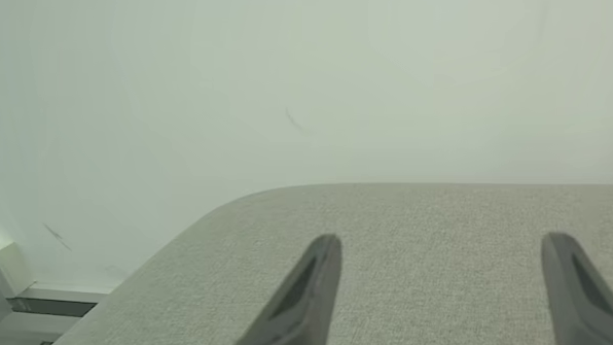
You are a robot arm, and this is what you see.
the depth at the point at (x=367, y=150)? 67.8 centimetres
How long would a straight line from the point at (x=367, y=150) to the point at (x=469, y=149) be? 13.5 centimetres
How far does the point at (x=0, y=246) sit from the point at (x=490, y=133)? 88.4 centimetres
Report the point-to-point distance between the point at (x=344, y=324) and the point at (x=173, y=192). 57.5 centimetres
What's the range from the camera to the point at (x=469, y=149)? 62.1 centimetres
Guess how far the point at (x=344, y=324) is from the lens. 30.3 centimetres
